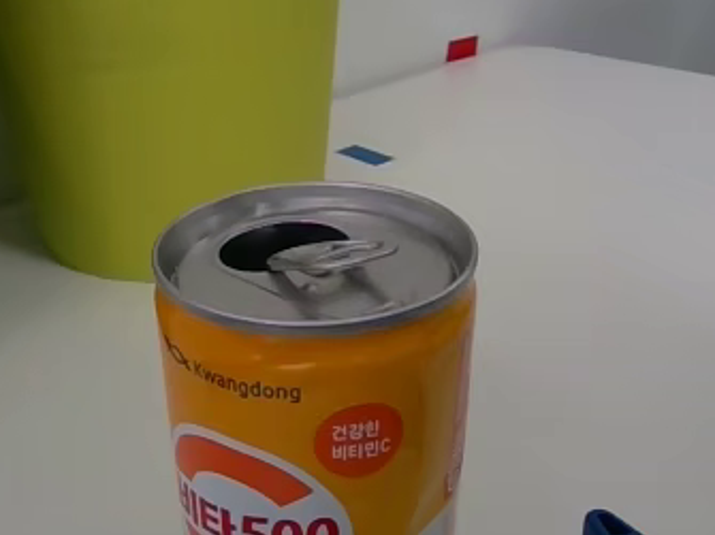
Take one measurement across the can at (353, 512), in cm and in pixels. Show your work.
Real span ≈ 4.7 cm
Edges: (184, 512), (453, 512)
Span in the image = 453 - 184 = 269 px
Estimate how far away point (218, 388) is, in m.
0.12
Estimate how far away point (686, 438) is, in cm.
29.3
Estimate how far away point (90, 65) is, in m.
0.35
